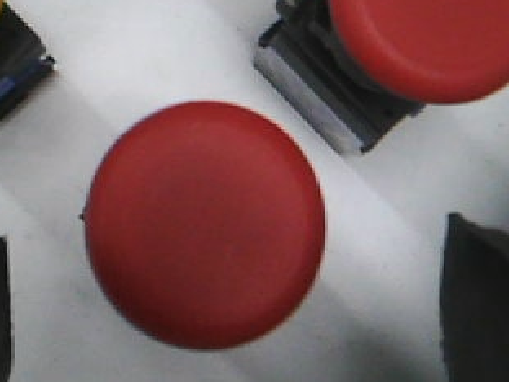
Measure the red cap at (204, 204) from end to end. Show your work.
Real size ≈ 3.8 cm
Edges: (204, 102), (204, 348)
Size in pixels = 348 - 102 = 246 px
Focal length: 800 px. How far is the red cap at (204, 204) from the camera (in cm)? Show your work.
Depth = focal length * real size / size in pixels = 800 * 3.8 / 246 = 12.4 cm
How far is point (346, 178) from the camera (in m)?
0.21
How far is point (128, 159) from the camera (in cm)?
12.5
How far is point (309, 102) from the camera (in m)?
0.19
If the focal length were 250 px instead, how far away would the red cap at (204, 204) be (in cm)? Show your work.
Depth = focal length * real size / size in pixels = 250 * 3.8 / 246 = 3.9 cm
